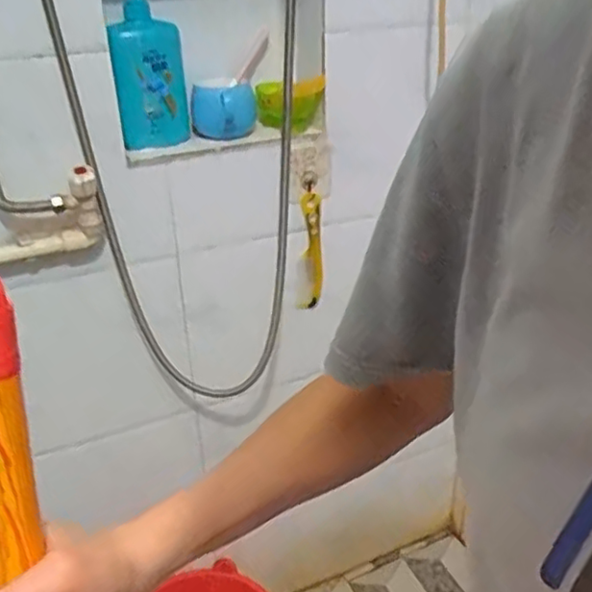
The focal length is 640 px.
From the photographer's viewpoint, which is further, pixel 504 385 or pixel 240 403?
pixel 240 403

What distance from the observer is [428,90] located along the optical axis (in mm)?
1002

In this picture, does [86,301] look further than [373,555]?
No

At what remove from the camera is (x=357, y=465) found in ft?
1.417

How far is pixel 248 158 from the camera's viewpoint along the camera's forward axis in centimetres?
98.9

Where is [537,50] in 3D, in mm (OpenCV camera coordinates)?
(90, -92, 241)

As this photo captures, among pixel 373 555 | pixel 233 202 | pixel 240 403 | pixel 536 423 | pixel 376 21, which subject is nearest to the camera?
pixel 536 423

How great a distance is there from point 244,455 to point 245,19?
73.9 centimetres

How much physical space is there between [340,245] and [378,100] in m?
0.247

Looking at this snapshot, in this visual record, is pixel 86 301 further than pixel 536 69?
Yes

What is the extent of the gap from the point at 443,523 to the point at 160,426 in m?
0.857

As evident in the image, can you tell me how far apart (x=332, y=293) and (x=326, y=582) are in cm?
76.2

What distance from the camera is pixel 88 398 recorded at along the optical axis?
3.347 feet

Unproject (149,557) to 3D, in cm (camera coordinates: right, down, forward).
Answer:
(-7.9, 14.0, 34.3)

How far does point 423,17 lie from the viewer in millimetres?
947

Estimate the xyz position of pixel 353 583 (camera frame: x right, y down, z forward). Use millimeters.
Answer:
(132, 664, 1474)

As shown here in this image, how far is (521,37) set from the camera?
0.247 metres

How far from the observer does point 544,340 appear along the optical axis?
225 millimetres

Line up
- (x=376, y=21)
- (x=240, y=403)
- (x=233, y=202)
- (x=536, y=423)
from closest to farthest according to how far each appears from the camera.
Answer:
(x=536, y=423) → (x=376, y=21) → (x=233, y=202) → (x=240, y=403)

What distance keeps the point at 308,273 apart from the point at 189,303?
203mm

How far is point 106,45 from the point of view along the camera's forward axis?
804 millimetres

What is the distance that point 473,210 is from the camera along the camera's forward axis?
271 mm
